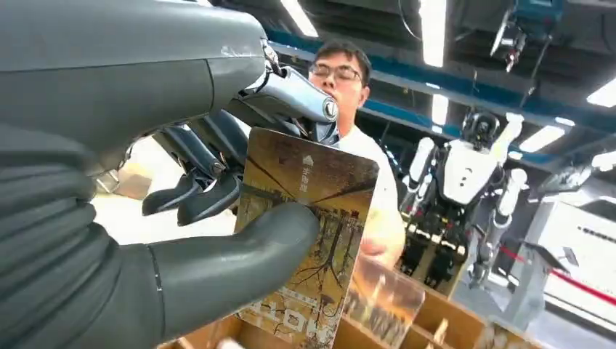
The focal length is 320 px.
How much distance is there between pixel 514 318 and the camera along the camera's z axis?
2.752 meters

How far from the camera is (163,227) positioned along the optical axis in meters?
0.496
